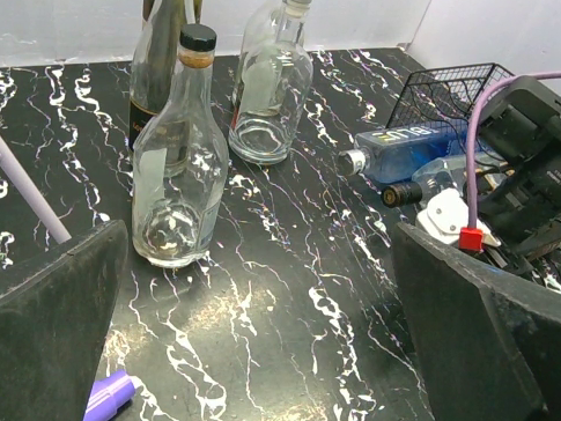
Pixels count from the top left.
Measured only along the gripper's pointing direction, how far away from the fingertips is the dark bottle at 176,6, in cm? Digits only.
34.1
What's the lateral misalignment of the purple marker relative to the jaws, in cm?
left by 12.0
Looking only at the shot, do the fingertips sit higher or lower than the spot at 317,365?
higher
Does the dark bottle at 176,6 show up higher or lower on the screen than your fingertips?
higher
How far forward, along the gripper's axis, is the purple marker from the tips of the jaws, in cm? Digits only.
1.7
